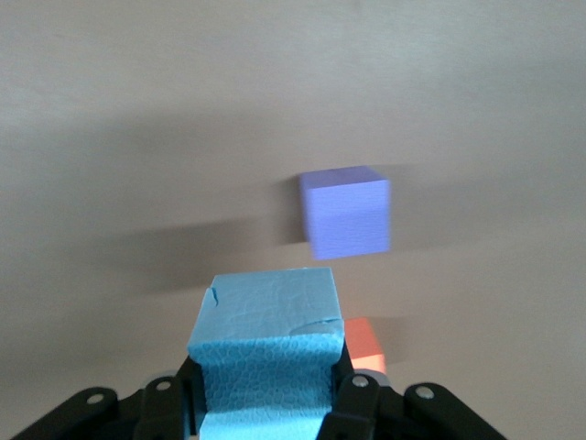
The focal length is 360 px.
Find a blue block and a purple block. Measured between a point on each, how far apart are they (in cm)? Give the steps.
Blue block: at (265, 344), depth ≈ 13.1 cm
Purple block: at (346, 201), depth ≈ 26.8 cm
Difference across the image ≈ 7.8 cm
Depth difference = 26.8 - 13.1 = 13.7 cm
Total distance = sqrt(difference across the image^2 + depth difference^2) = sqrt(7.8^2 + 13.7^2) = 15.8 cm
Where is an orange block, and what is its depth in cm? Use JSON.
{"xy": [364, 350], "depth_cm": 33.5}
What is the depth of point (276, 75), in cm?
28.9
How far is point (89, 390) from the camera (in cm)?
10.9
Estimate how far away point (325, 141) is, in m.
0.311
